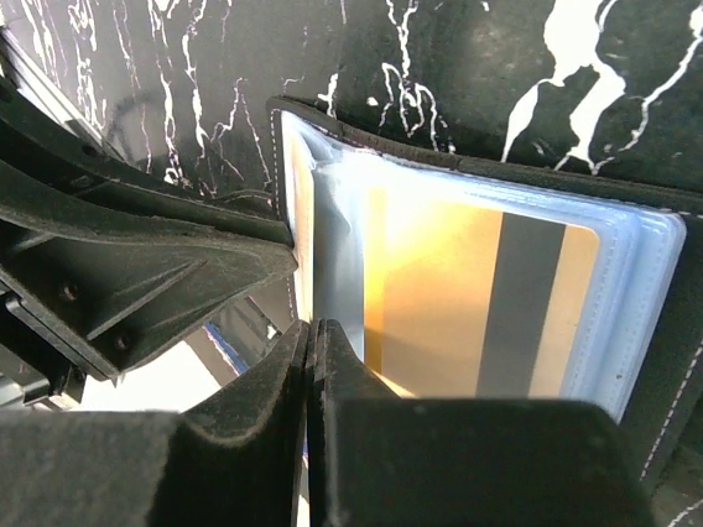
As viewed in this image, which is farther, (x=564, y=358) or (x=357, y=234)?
(x=357, y=234)

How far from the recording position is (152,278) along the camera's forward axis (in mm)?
175

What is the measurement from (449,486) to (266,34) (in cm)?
17.5

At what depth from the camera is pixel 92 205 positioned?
15.4 cm

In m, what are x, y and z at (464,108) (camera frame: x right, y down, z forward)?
(0.028, -0.039, 0.124)

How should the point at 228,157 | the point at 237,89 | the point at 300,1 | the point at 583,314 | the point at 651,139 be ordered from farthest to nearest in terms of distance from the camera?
the point at 228,157, the point at 237,89, the point at 300,1, the point at 583,314, the point at 651,139

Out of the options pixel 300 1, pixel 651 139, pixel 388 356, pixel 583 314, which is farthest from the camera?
pixel 388 356

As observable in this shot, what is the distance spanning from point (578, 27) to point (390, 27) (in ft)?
0.168

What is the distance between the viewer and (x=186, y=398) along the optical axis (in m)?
0.475

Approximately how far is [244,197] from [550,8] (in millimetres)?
154

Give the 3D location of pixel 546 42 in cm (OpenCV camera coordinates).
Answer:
(4.1, -4.6, 10.3)

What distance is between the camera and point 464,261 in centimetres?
13.7

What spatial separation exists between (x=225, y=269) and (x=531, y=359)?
11.1cm

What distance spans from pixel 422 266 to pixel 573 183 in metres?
0.053

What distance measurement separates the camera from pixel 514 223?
0.398 ft

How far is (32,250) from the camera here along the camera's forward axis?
0.153 m

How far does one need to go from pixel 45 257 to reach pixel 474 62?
0.474ft

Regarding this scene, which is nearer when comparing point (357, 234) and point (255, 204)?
point (357, 234)

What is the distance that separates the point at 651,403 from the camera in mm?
115

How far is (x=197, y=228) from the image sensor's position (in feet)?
0.565

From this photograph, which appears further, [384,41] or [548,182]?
[384,41]

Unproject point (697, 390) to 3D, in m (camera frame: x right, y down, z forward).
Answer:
(0.075, 0.027, 0.106)

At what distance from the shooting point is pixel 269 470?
0.067 metres
